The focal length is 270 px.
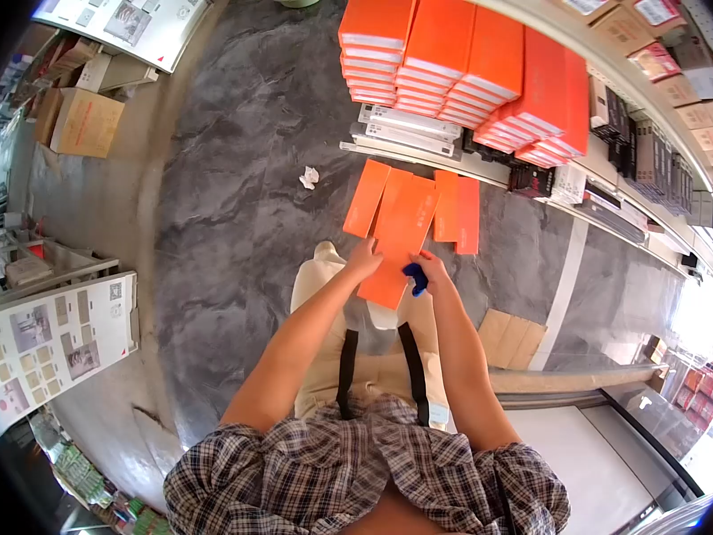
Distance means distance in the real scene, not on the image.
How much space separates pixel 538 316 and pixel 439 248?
2.385ft

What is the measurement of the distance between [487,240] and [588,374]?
1341 mm

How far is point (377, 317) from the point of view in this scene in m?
1.17

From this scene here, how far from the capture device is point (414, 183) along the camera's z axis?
3.580ft

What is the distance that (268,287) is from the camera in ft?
4.20

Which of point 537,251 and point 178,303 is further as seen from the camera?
point 178,303

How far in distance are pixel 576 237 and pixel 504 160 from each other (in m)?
0.72

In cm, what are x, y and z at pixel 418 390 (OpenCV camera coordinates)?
(12.5, 25.7, 51.6)

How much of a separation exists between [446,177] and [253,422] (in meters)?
1.11

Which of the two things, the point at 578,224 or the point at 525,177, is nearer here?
the point at 525,177

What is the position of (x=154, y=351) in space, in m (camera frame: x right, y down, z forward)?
(-1.386, 0.583, 1.428)

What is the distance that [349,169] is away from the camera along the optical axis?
115.7 centimetres

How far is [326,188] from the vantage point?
118.0 cm

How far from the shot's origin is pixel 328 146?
1.13m

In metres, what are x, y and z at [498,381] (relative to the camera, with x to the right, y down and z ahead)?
(0.804, 0.668, 1.322)

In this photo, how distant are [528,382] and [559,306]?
1.580ft

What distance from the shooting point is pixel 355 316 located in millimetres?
1275

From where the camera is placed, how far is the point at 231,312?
1317 mm

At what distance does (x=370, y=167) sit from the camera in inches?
41.83

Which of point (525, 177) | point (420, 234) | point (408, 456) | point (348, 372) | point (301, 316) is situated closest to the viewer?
point (408, 456)

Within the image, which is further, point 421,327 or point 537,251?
point 537,251

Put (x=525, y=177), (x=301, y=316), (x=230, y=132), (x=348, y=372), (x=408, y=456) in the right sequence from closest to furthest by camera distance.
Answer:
1. (x=408, y=456)
2. (x=301, y=316)
3. (x=348, y=372)
4. (x=525, y=177)
5. (x=230, y=132)

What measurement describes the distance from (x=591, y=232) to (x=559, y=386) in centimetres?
97.1
